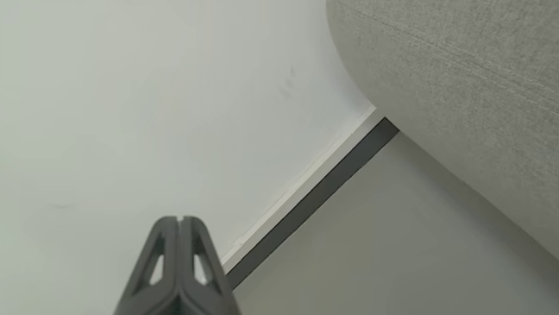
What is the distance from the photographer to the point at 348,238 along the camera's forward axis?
27.22 inches

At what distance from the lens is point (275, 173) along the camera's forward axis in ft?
2.320

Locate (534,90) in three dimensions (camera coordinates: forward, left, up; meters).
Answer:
(0.235, -0.122, 0.032)

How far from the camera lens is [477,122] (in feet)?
0.910

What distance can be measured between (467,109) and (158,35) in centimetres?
39.4

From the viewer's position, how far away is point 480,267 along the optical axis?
537mm

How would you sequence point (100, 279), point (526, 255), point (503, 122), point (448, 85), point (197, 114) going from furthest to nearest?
1. point (100, 279)
2. point (197, 114)
3. point (526, 255)
4. point (448, 85)
5. point (503, 122)

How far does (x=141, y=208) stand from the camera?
655 mm

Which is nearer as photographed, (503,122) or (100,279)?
(503,122)

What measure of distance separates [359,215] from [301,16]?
0.313 meters

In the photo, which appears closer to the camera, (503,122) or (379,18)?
(503,122)

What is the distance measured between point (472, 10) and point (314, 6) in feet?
1.144

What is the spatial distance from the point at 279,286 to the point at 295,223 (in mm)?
114

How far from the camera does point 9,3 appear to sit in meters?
0.463

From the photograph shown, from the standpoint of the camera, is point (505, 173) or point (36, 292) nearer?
point (505, 173)

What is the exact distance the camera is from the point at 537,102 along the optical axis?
234 millimetres

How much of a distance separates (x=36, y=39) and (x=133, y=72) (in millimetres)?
127

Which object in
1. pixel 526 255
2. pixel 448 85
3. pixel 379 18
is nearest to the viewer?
pixel 448 85

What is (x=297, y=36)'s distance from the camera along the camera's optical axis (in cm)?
60.6

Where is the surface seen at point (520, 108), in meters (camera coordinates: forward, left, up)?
(0.243, -0.120, 0.024)

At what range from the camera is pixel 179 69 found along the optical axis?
57.1 cm

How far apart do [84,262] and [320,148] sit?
0.444m

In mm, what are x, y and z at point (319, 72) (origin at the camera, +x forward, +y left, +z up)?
(644, -53, 122)
